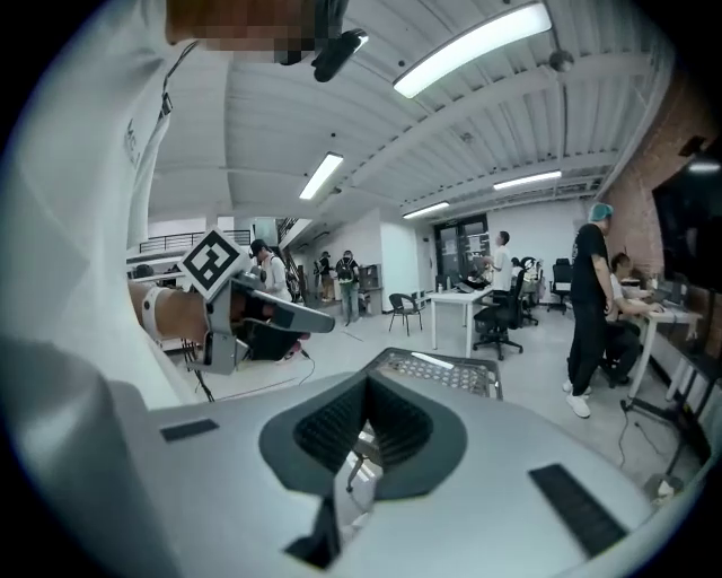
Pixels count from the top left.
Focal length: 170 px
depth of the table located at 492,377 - 0.59 m
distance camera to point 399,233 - 4.44 m
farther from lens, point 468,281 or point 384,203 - point 384,203
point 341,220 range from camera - 4.78 m
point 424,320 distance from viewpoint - 3.53 m
